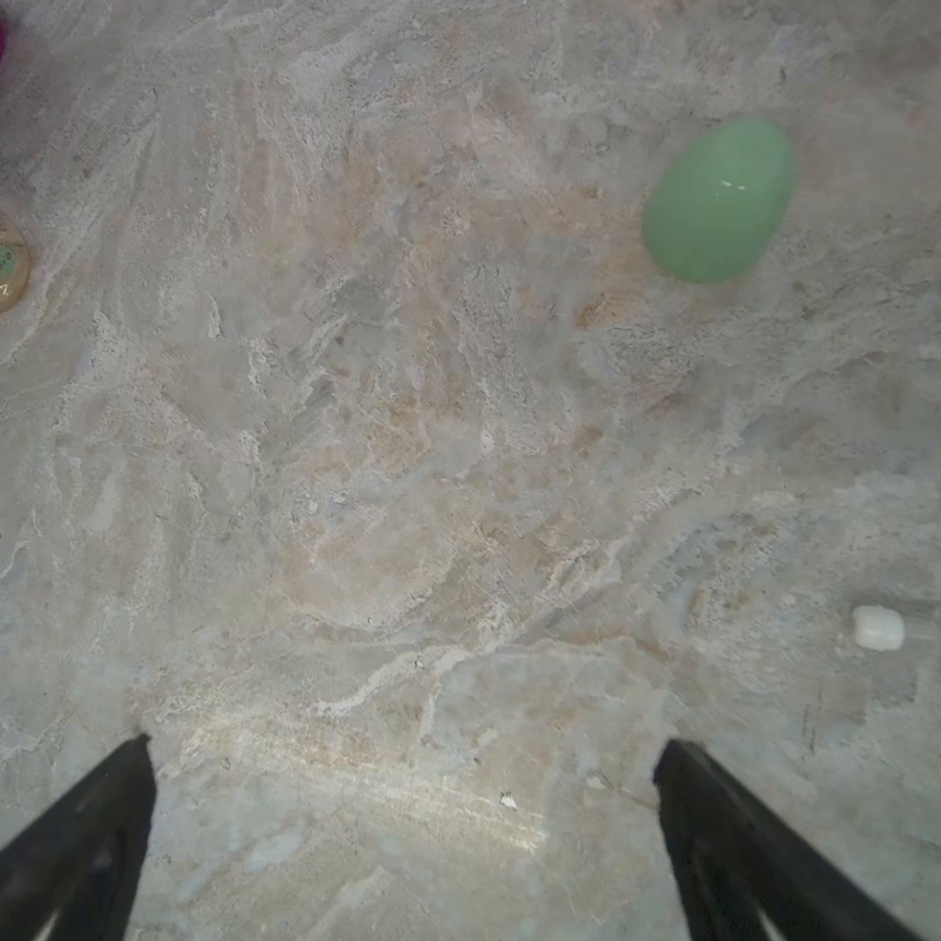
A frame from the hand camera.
Question: Robot: what's my move to the green dome cap located at <721, 201> in my own frame, on all axes?
Answer: Right 130 millimeters, up 84 millimeters and forward 194 millimeters

